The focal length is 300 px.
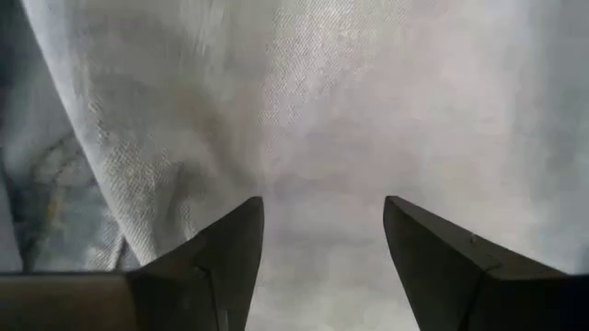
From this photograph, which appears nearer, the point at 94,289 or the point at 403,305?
the point at 94,289

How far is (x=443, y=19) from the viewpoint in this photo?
0.11m

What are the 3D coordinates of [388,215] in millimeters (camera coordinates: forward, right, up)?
(101, 32, -17)

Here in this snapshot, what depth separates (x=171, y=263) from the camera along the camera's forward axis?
2.40 inches

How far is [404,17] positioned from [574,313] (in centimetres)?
10.1

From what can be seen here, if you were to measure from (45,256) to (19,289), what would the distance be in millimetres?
105

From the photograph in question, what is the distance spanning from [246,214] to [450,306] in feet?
0.19

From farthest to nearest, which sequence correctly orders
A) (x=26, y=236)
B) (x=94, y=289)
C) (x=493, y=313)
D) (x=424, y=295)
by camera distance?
1. (x=26, y=236)
2. (x=424, y=295)
3. (x=493, y=313)
4. (x=94, y=289)

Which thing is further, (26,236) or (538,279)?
(26,236)

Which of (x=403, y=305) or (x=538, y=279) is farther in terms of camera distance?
(x=403, y=305)

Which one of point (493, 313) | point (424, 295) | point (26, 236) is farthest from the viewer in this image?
point (26, 236)

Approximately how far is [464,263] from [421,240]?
0.66 inches

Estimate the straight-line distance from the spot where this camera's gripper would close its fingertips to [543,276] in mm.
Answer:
64

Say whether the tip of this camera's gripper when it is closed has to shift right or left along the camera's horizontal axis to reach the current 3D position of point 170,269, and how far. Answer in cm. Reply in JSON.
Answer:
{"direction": "left", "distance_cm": 3.5}

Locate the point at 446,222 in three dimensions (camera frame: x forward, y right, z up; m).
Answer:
(0.084, 0.043, -0.016)

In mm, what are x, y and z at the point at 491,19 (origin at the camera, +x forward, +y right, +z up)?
(110, 73, 55)

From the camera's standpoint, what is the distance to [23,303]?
1.35 inches

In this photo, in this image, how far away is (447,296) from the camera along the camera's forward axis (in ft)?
0.23

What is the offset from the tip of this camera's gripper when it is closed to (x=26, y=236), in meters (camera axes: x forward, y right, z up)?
(0.003, -0.113, -0.008)

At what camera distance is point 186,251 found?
66 mm

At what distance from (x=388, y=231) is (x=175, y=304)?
74 mm

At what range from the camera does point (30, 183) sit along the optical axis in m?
0.11

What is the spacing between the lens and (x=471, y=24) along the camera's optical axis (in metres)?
0.11

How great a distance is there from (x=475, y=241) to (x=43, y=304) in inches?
3.27

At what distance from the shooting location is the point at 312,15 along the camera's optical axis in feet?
0.35

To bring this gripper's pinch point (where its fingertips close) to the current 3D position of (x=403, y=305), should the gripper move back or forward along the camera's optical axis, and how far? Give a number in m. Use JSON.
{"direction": "forward", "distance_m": 0.027}

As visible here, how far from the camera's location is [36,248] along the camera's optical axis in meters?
0.11
